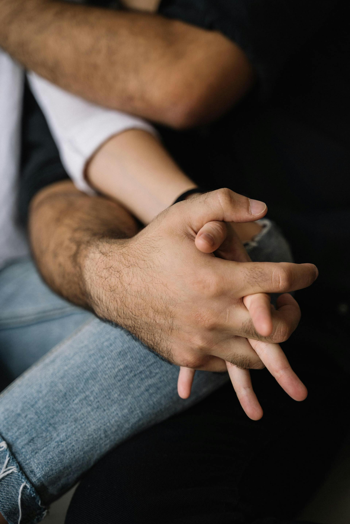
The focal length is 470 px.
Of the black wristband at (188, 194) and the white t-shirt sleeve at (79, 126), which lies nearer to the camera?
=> the black wristband
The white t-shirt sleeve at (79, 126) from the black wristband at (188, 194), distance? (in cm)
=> 16.3 centimetres
